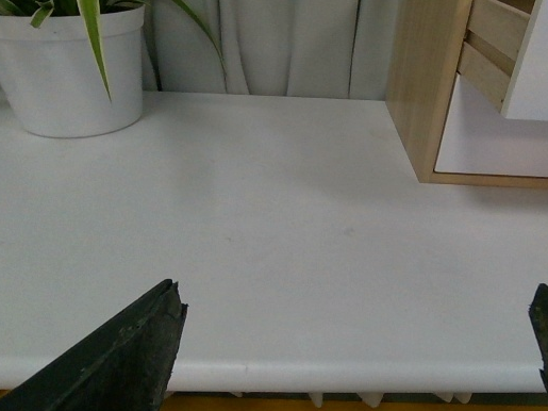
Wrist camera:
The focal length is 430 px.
L/R of the drawer at pixel column 545, row 64 w.r.t. gripper: right
gripper advance to level with the drawer at pixel column 545, row 64: 197 mm
